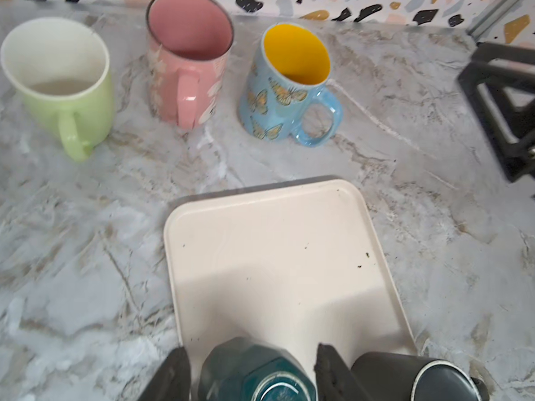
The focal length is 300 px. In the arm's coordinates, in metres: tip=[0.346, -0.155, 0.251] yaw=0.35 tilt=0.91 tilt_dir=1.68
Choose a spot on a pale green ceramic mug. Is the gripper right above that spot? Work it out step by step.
Pale green ceramic mug: at (52, 51)
Going straight down, the gripper lands at: (182, 346)
Gap right in the picture ~ -0.150 m
Gap up in the picture ~ 0.244 m
Picture right, in the arm's axes = (cos(yaw), sin(yaw)) = (cos(0.35), sin(0.35)) = (0.939, 0.343)
Picture up, in the arm's axes = (-sin(yaw), cos(yaw)) = (-0.343, 0.939)
Move = gap right * picture right + gap up * picture up = -0.150 * (0.939, 0.343) + 0.244 * (-0.343, 0.939) = (-0.225, 0.178) m
Goal = tip + move = (0.346, -0.155) + (-0.225, 0.178) = (0.121, 0.023) m
Length of the move = sqrt((-0.225)**2 + 0.178**2) = 0.287 m
Lined up (within 0.02 m)? 0.287 >= 0.02, so no
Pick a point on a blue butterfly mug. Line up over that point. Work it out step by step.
Blue butterfly mug: at (295, 64)
Going straight down, the gripper lands at: (182, 346)
Gap right in the picture ~ 0.106 m
Gap up in the picture ~ 0.300 m
Picture right, in the arm's axes = (cos(yaw), sin(yaw)) = (cos(0.35), sin(0.35)) = (0.939, 0.343)
Picture up, in the arm's axes = (-sin(yaw), cos(yaw)) = (-0.343, 0.939)
Move = gap right * picture right + gap up * picture up = 0.106 * (0.939, 0.343) + 0.300 * (-0.343, 0.939) = (-0.003, 0.318) m
Goal = tip + move = (0.346, -0.155) + (-0.003, 0.318) = (0.343, 0.163) m
Length of the move = sqrt((-0.003)**2 + 0.318**2) = 0.318 m
Lined up to begin with (within 0.02 m)? 0.318 >= 0.02, so no
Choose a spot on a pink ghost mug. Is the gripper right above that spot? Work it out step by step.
Pink ghost mug: at (190, 28)
Going straight down, the gripper lands at: (182, 346)
Gap right in the picture ~ -0.026 m (measured in the arm's xy plane; from this camera angle, the point appears right of the landing spot)
Gap up in the picture ~ 0.306 m
Picture right, in the arm's axes = (cos(yaw), sin(yaw)) = (cos(0.35), sin(0.35)) = (0.939, 0.343)
Picture up, in the arm's axes = (-sin(yaw), cos(yaw)) = (-0.343, 0.939)
Move = gap right * picture right + gap up * picture up = -0.026 * (0.939, 0.343) + 0.306 * (-0.343, 0.939) = (-0.129, 0.278) m
Goal = tip + move = (0.346, -0.155) + (-0.129, 0.278) = (0.217, 0.123) m
Length of the move = sqrt((-0.129)**2 + 0.278**2) = 0.306 m
Lined up (within 0.02 m)? 0.306 >= 0.02, so no
